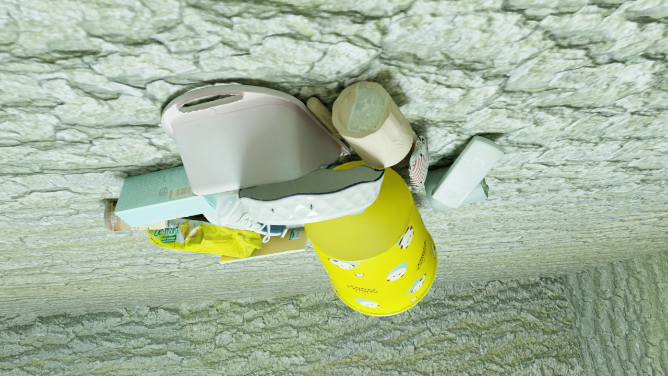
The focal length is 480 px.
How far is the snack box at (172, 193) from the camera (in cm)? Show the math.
Edge pixels: (114, 213), (218, 194)
Real size ≈ 17.9 cm
Size in pixels = √((218 - 114)² + (213 - 194)²) = 106 px
Distance from the camera = focal length · real size / size in pixels = 480 · 17.9 / 106 = 81.1 cm
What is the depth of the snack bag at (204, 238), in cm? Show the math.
Edge pixels: (146, 231), (261, 244)
Real size ≈ 25.3 cm
Size in pixels = √((261 - 146)² + (244 - 231)²) = 116 px
Distance from the camera = focal length · real size / size in pixels = 480 · 25.3 / 116 = 104.7 cm
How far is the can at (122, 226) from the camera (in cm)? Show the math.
Edge pixels: (105, 221), (167, 221)
Real size ≈ 12.4 cm
Size in pixels = 167 - 105 = 62 px
Distance from the camera = focal length · real size / size in pixels = 480 · 12.4 / 62 = 96.0 cm
